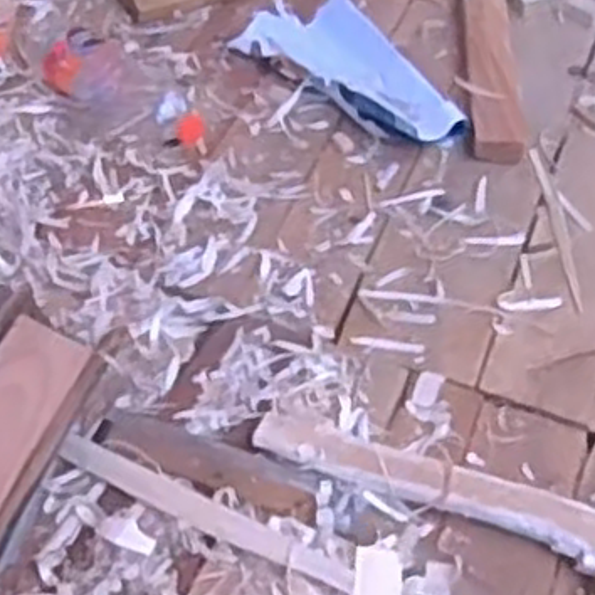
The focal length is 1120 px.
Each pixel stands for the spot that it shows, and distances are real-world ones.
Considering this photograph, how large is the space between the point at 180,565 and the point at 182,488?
57mm

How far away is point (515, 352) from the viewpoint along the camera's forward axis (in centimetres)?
91.4

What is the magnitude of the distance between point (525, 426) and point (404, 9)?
1.828 feet

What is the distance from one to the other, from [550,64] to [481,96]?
4.83 inches

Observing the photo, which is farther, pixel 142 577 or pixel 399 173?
pixel 399 173

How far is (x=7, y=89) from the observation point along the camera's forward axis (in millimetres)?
1092

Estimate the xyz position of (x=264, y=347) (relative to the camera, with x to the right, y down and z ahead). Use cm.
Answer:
(-2.6, 3.9, 90.1)

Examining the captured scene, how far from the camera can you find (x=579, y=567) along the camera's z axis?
2.559 ft

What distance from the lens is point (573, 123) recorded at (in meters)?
1.105

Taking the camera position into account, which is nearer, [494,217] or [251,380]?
[251,380]

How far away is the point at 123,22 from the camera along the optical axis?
46.75 inches

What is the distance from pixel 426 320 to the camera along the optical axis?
92.5 cm

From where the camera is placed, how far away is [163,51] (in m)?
1.160

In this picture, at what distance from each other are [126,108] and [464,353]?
416mm

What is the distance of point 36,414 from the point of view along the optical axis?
2.588 ft

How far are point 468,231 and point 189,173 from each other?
25.9 centimetres

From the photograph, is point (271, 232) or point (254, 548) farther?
point (271, 232)

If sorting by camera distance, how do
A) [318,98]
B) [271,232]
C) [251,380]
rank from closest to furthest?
[251,380] < [271,232] < [318,98]

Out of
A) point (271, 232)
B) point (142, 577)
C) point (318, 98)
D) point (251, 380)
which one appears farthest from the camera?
point (318, 98)

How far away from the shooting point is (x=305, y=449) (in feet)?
2.666

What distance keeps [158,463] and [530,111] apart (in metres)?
0.532

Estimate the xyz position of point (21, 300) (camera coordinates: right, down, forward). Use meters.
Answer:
(-0.209, 0.001, 0.860)

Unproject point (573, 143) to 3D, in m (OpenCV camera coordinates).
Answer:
(0.271, -0.151, 1.087)
